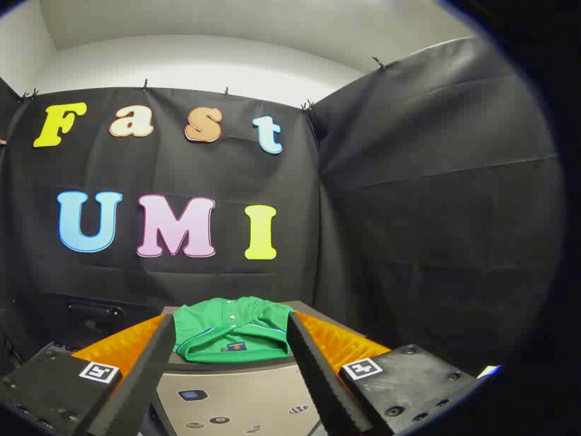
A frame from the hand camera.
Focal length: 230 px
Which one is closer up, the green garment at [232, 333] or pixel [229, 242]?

green garment at [232, 333]

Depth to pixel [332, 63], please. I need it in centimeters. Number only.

197.3

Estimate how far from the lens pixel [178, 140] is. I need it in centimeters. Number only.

101.2

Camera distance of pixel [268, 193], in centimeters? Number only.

119.8

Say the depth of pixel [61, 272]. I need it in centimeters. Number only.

61.0

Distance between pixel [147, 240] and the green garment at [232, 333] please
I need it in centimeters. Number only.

73.9

